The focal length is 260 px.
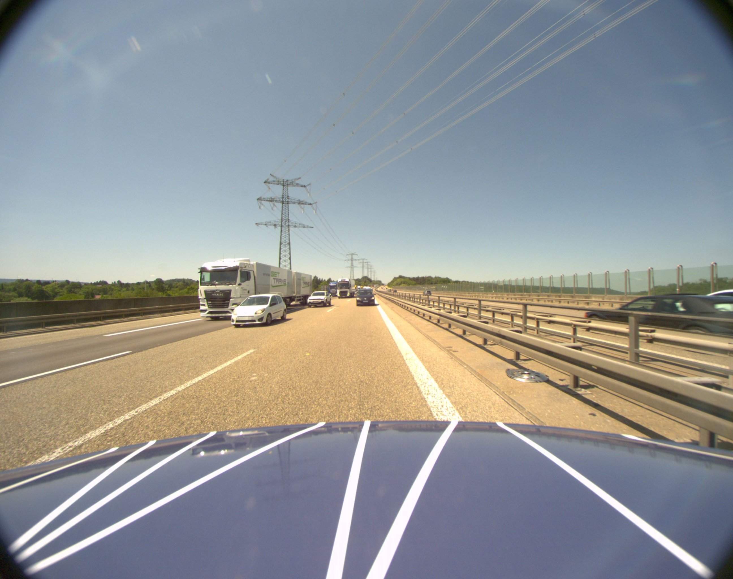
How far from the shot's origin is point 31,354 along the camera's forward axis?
8.01 m

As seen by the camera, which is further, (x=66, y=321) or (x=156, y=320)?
(x=156, y=320)

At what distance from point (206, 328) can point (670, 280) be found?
33.3 m

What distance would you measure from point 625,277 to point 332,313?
27.6 meters

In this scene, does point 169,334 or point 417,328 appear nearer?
point 417,328

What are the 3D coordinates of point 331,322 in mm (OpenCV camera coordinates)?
(-1859, 1547, 13284)

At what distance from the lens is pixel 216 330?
38.8 feet

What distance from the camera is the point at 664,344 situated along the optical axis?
13.6 feet

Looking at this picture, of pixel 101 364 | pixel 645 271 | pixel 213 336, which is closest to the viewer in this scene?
pixel 101 364

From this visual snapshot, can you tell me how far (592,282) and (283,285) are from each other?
3226 centimetres

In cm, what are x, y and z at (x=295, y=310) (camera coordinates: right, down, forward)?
(-634, 156, 2249)

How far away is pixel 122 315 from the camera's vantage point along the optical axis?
1590 cm

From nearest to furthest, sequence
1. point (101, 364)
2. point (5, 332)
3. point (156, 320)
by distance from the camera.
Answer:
point (101, 364), point (5, 332), point (156, 320)

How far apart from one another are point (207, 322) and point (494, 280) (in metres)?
49.1

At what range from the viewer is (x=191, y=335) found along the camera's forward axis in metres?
10.6

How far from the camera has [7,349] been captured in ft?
29.3

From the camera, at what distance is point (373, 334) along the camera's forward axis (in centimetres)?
933

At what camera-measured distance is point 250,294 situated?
1614 centimetres

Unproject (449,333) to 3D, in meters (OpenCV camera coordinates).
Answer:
(2.69, 1.34, 8.49)

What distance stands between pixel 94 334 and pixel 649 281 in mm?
38190

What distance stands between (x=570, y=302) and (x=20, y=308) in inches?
1763

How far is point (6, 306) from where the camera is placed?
1167 cm

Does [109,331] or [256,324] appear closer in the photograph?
[256,324]
